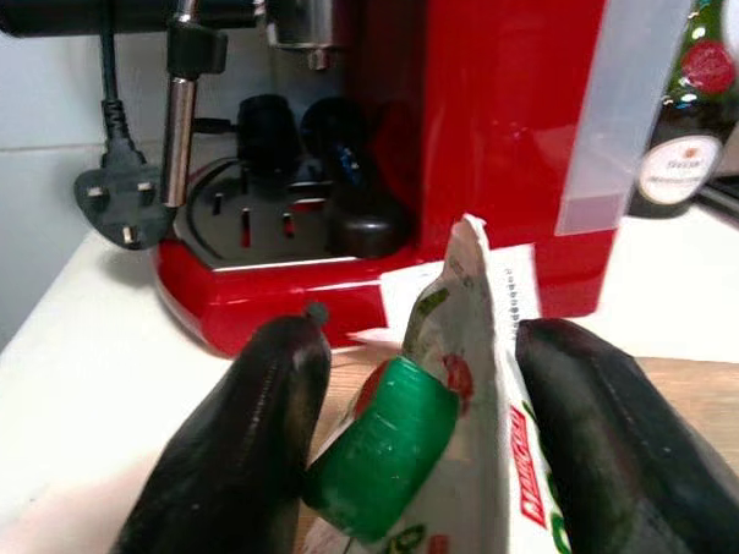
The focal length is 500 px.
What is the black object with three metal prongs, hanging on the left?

A power plug

Checking: how far is the red coffee machine @ 475,149 from my camera right now?

~8.2 inches.

Ranking the point at 348,166 and the green-capped carton @ 458,449 by distance from the camera, which comes out farther?

The point at 348,166.

From the camera's point of view, is the point at 516,201 or the point at 504,410 farther away?

The point at 516,201.

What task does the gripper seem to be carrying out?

It seems to be gripping a carton to pick it up or put it down on the counter.

Please compute the straight-line distance between the red coffee machine @ 475,149 and the point at 565,365.

~5.9 inches.

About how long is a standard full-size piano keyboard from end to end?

A full 88-key piano keyboard is about 1.2 metres long.

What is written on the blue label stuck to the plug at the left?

There's no blue label; the plug is plain black.

